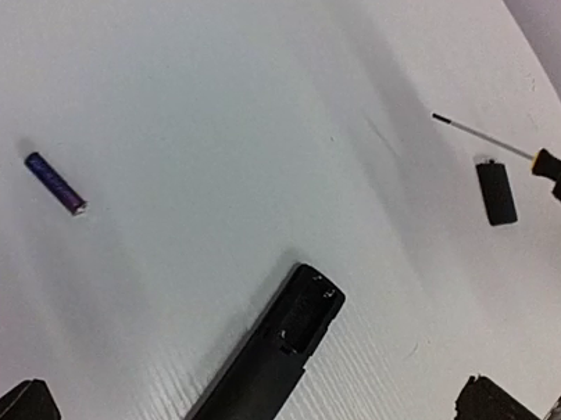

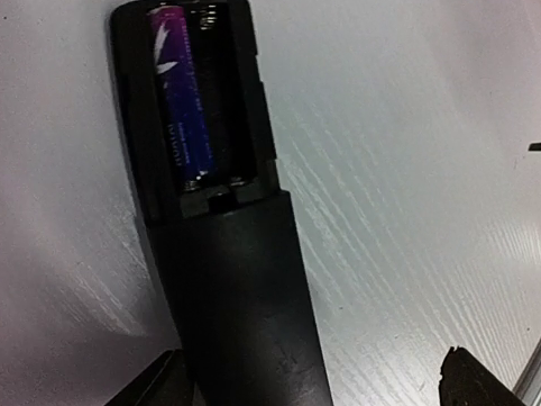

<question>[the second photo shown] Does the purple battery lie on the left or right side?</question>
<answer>left</answer>
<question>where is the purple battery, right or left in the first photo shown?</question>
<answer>left</answer>
